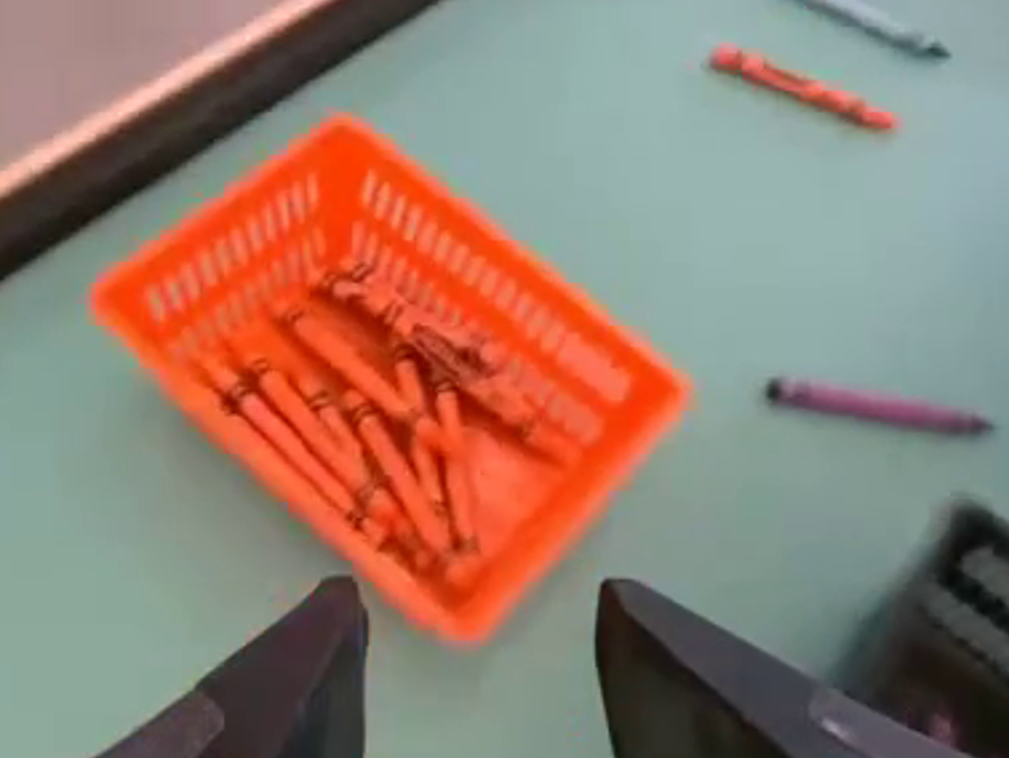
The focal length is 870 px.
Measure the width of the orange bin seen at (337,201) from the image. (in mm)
156 millimeters
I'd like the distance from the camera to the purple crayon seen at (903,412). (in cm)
33.9 centimeters
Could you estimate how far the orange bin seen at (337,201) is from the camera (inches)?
12.4 inches
